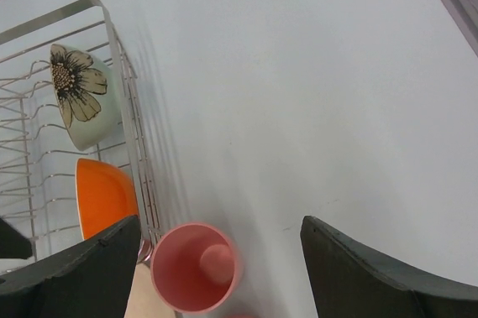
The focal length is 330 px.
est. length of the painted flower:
7 cm
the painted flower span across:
5 cm
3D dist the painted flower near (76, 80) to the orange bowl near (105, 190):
12 cm
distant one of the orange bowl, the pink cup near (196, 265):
The pink cup
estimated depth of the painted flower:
33 cm
